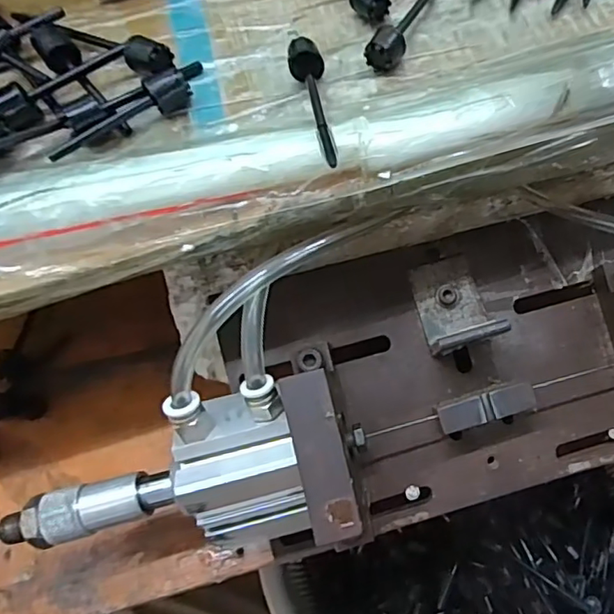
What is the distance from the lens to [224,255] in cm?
33.8

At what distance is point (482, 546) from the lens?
0.384m

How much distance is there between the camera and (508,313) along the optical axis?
0.293 metres

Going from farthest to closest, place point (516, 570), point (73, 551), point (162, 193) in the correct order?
point (516, 570) → point (73, 551) → point (162, 193)

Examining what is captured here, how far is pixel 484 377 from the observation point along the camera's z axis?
29.0 cm

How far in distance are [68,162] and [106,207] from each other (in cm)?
3.3

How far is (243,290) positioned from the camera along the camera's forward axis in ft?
0.803

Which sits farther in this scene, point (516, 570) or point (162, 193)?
point (516, 570)

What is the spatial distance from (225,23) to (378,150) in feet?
0.395

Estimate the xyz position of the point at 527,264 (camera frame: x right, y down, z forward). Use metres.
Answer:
(0.127, -0.024, 0.295)

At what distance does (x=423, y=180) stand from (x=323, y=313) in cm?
10.2

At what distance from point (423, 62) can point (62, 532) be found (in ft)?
0.879

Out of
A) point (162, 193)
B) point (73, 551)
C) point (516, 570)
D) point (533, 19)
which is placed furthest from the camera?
point (516, 570)

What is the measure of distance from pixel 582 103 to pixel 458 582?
0.338 meters

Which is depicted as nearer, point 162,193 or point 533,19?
point 162,193

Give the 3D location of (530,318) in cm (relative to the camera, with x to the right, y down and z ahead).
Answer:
(12.7, 0.6, 29.1)

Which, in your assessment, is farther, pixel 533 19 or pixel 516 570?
pixel 516 570

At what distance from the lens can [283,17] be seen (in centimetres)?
29.1

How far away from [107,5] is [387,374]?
0.230 m

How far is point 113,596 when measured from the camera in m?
0.320

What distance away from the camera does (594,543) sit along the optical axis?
0.394 m

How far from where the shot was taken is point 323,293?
0.309m

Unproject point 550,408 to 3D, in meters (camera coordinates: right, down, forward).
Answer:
(0.137, 0.057, 0.282)
